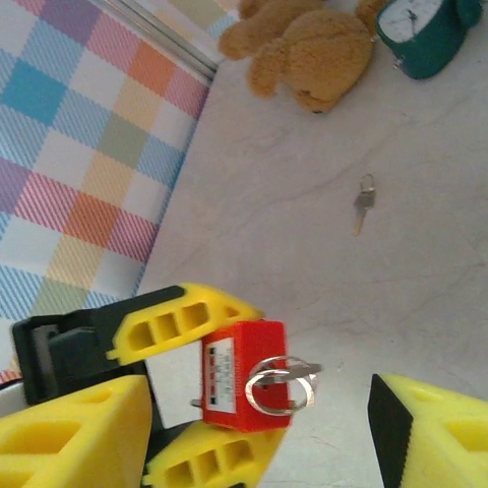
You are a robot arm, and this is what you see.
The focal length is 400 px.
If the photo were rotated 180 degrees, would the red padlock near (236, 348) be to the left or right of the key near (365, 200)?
right
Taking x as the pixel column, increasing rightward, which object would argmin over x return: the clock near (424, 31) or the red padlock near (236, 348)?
the red padlock
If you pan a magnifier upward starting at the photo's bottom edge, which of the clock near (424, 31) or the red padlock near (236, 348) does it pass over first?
the red padlock
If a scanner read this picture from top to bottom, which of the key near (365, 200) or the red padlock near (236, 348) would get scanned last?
the red padlock
